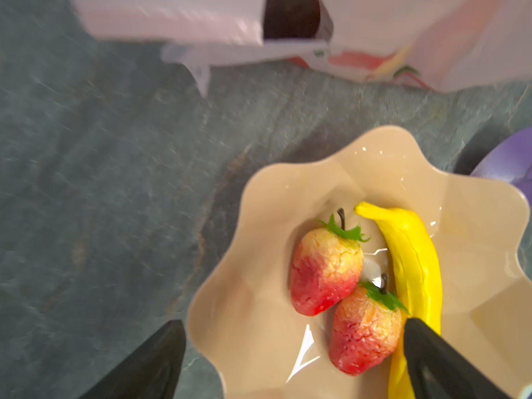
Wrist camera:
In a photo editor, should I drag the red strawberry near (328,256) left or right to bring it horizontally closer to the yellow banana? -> right
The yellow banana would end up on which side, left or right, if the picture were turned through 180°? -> left
